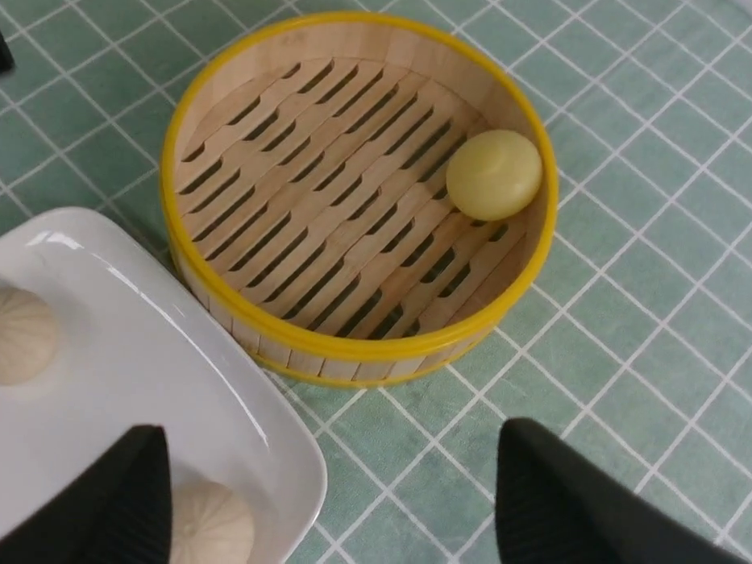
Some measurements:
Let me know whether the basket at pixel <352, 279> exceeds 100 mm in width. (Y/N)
Y

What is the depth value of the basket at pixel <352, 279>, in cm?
42.2

